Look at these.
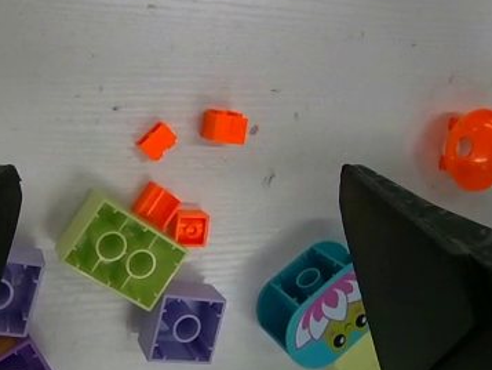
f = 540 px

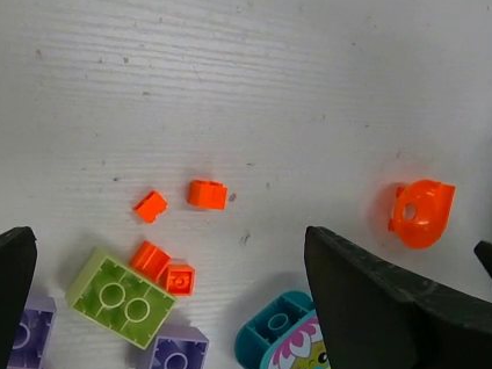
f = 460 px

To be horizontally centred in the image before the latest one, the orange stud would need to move left.
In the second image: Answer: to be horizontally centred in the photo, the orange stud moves left.
